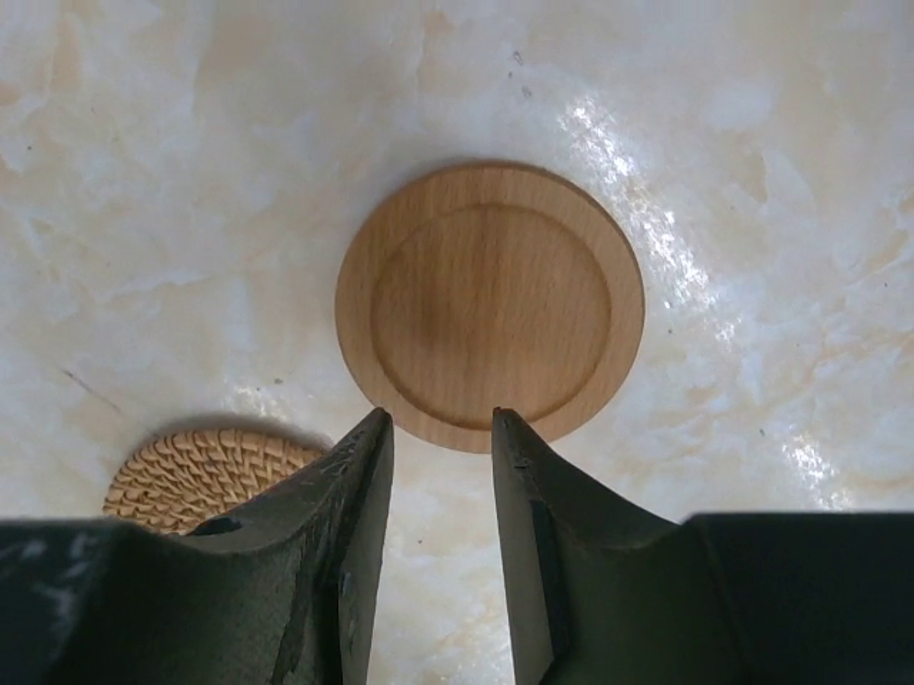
end effector approach distance the rattan coaster at [200, 464] - 0.4 inches.
the rattan coaster at [200, 464] lateral side vs the fingertips - Left.
the light wood coaster at [490, 303] side relative to gripper (left/right) - Right.
the light wood coaster at [490, 303] distance along gripper axis - 1.3 inches.
